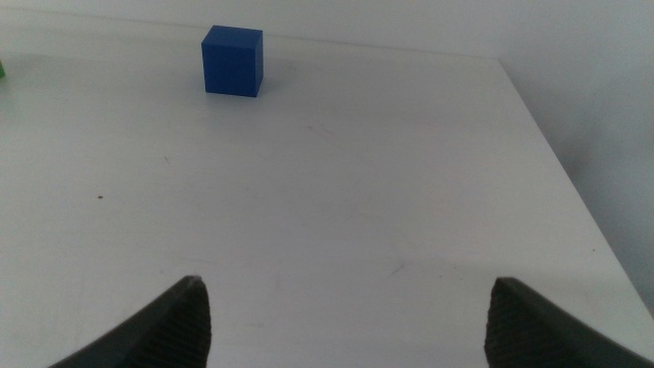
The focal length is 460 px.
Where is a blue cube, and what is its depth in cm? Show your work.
Position in the image: (232, 45)
Endpoints: (228, 93), (235, 28)
Size in pixels = sqrt((235 - 228)**2 + (93 - 28)**2) = 65 px
Physical size ~ 6.4 cm
Distance from the camera = focal length * physical size / size in pixels = 460 * 6.4 / 65 = 45.3 cm
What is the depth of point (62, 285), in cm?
27.3
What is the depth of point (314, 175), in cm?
38.3
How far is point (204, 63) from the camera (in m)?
0.45
